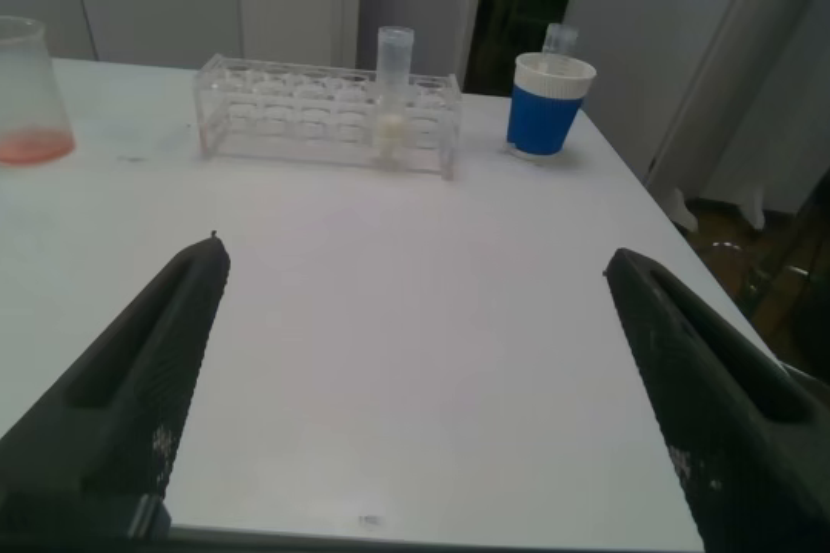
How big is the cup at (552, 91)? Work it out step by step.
Actual size ≈ 9.6 cm
Edge pixels: (544, 154), (557, 55)
Size in the image = √((557 − 544)² + (154 − 55)²) = 100 px
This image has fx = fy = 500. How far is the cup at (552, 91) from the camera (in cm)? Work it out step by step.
Depth = focal length × actual size ÷ size in the image = 500 × 9.6 ÷ 100 = 48.0 cm
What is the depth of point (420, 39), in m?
1.192
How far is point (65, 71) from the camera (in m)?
0.610
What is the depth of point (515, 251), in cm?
39.6
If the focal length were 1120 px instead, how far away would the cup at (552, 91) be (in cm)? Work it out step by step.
Depth = focal length × actual size ÷ size in the image = 1120 × 9.6 ÷ 100 = 107.5 cm
